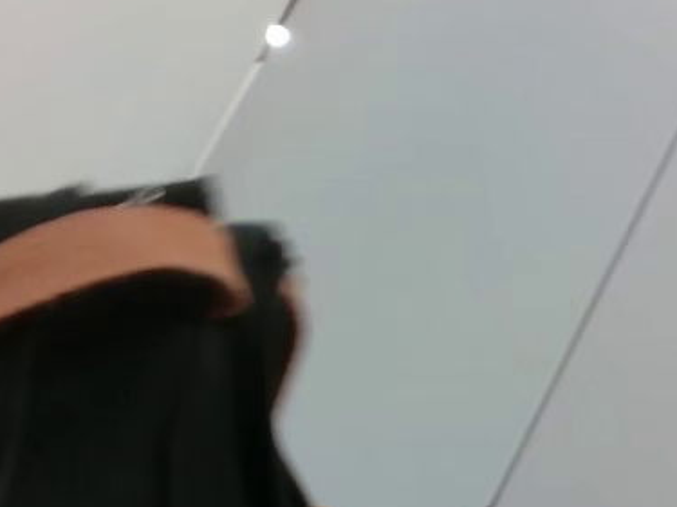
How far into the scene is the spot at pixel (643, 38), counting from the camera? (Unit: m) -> 0.651 m.
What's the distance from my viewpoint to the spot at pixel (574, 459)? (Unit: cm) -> 55.1 cm.
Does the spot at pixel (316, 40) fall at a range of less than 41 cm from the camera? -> Nope.
